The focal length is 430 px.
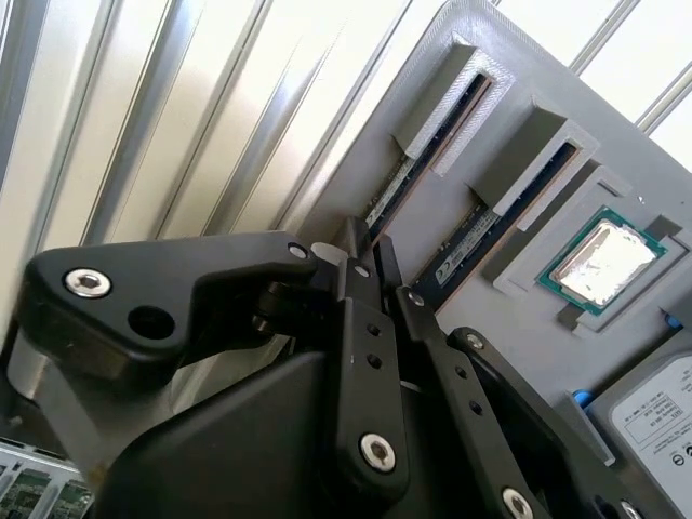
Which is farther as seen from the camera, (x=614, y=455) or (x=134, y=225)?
(x=614, y=455)

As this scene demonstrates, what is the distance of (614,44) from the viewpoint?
5.66 inches

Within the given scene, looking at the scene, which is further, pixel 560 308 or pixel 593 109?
pixel 560 308

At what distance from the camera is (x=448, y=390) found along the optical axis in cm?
8.4

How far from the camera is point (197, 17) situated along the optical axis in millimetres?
135

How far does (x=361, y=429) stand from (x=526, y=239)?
0.122m

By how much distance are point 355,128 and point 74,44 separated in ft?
0.313

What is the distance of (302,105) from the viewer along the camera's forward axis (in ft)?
0.485

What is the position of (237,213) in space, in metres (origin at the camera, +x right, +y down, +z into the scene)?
(-0.042, -0.017, 0.166)

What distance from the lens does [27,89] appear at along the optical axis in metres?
0.143

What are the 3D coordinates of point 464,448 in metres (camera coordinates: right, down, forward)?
(0.020, 0.031, 0.070)

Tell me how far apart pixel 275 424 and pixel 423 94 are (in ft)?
0.379

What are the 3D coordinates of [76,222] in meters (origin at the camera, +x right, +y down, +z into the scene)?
(-0.105, -0.014, 0.166)

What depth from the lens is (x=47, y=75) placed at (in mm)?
141

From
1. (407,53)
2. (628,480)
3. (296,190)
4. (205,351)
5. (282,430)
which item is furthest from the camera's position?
(628,480)

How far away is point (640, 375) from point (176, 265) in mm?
213

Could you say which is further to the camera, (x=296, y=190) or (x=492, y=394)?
(x=296, y=190)

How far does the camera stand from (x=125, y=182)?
0.522 feet

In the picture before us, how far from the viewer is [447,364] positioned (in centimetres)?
9.3

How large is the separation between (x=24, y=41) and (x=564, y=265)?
0.203m

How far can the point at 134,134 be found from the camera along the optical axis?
151mm

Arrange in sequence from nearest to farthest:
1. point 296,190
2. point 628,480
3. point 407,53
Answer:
point 407,53 < point 296,190 < point 628,480
